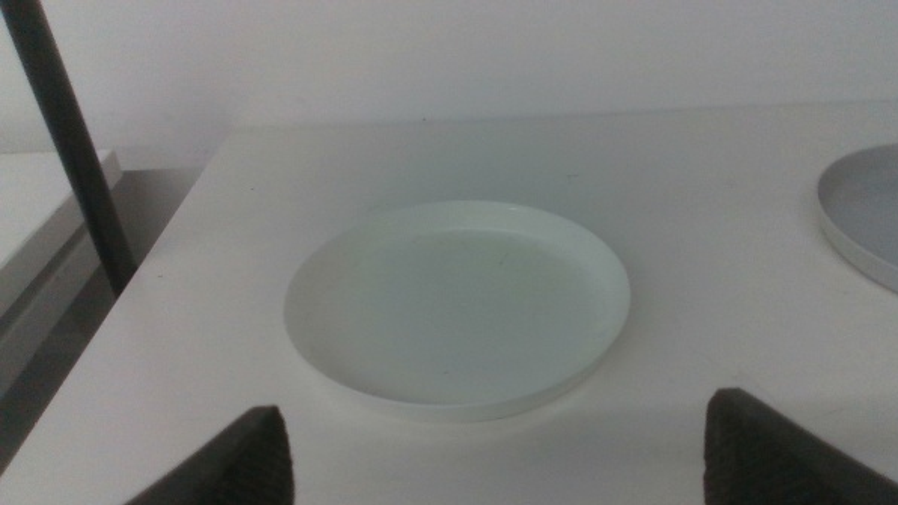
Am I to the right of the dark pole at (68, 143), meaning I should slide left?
Yes
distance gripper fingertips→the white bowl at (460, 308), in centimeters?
26.8cm
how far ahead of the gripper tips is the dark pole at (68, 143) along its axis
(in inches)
11.0in
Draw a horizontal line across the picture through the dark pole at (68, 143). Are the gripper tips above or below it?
Below
